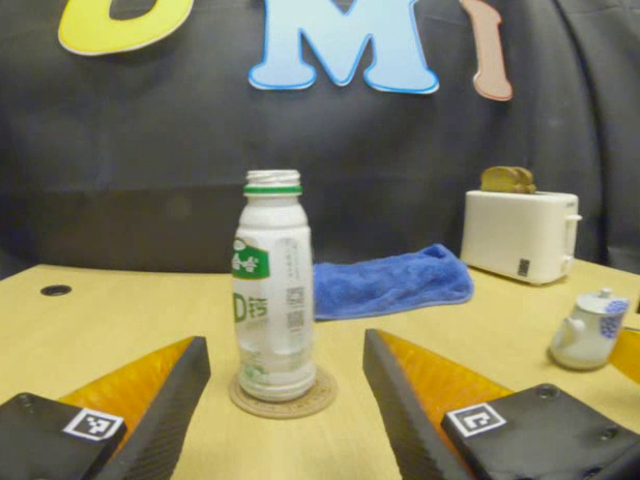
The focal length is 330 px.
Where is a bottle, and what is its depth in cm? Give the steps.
Position in the image: (271, 240)
Endpoints: (233, 287), (312, 284)
Apparent span = sqrt((312 - 233)**2 + (287 - 284)**2) = 79 px
Real span ~ 5.8 cm
Depth = focal length * real span / apparent span = 330 * 5.8 / 79 = 24.2 cm
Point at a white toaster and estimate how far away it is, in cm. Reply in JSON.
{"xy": [520, 225], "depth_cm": 46.5}
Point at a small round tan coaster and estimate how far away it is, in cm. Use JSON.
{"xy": [318, 398], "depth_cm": 23.9}
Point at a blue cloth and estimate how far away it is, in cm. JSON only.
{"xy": [419, 279], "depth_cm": 46.5}
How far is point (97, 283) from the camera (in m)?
0.53
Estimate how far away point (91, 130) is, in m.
0.58
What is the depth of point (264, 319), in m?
0.23
